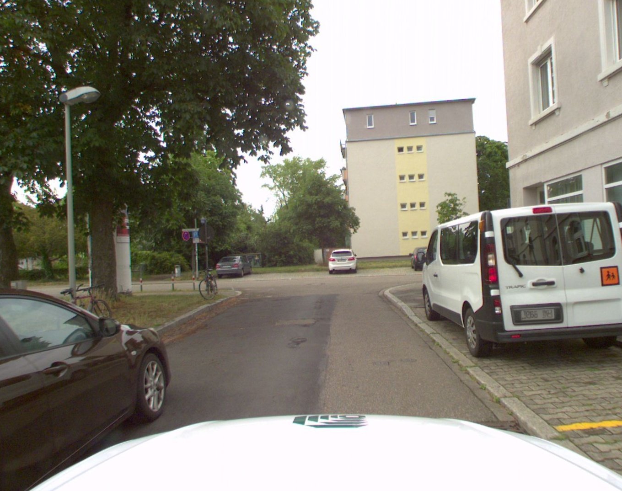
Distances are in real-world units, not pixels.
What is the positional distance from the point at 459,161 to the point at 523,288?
3997 centimetres

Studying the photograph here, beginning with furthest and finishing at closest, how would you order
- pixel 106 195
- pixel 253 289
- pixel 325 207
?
pixel 325 207, pixel 253 289, pixel 106 195

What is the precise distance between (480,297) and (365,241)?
38412mm

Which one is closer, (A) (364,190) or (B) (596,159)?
(B) (596,159)

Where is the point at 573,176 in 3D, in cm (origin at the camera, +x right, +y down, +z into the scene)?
(652, -169, 1084)

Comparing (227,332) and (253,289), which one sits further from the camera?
(253,289)

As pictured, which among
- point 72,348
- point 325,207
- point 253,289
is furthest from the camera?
point 325,207

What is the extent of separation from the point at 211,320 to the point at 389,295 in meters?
5.53

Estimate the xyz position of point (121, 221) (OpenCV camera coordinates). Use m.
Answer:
(-6.58, -0.84, 15.61)

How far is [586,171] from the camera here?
33.4 feet

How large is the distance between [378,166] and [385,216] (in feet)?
16.3

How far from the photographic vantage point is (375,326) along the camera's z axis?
29.2 feet

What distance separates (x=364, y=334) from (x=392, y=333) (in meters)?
0.54

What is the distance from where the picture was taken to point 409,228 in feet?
142

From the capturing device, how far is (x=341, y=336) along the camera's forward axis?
26.3ft

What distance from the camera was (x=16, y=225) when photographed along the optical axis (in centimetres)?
1378

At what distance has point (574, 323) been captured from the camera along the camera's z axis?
5252 mm

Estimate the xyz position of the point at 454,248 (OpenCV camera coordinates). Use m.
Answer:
(2.13, 0.04, 6.52)

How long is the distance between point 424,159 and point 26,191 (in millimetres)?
34061

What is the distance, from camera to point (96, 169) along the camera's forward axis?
1240 centimetres

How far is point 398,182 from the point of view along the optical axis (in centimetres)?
4338

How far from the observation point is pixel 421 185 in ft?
141

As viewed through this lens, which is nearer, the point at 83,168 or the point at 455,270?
the point at 455,270
